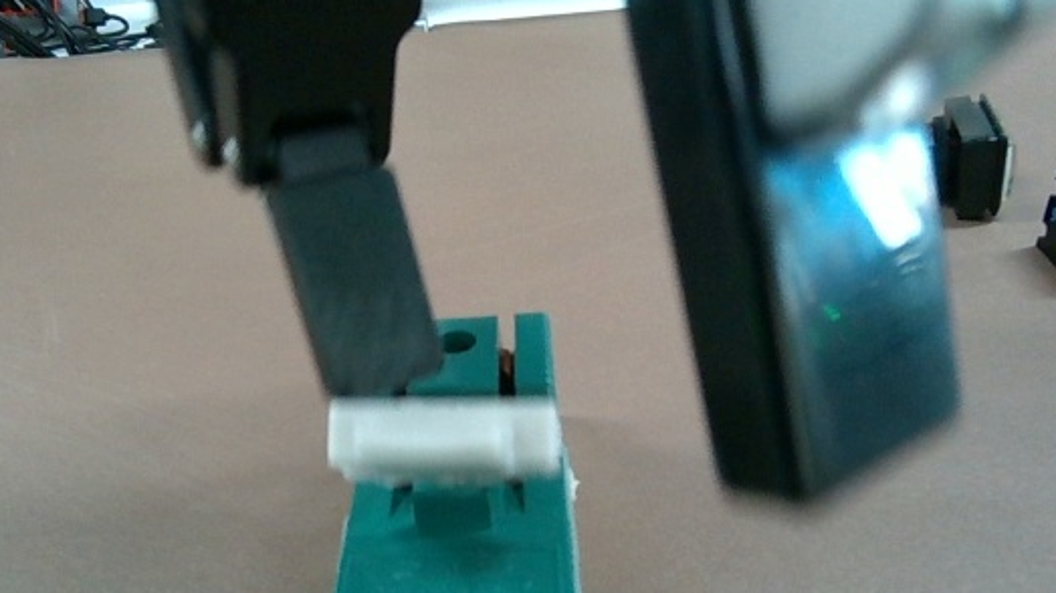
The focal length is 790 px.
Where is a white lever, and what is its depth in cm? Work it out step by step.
Pixel: (443, 434)
Endpoints: (328, 441), (562, 441)
Size in the image = 562 - 328 = 234 px
True size ≈ 3.8 cm
Distance = focal length × true size / size in the image = 790 × 3.8 / 234 = 12.8 cm
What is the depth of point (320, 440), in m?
0.219
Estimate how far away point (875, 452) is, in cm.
9.8
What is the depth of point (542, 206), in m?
0.334
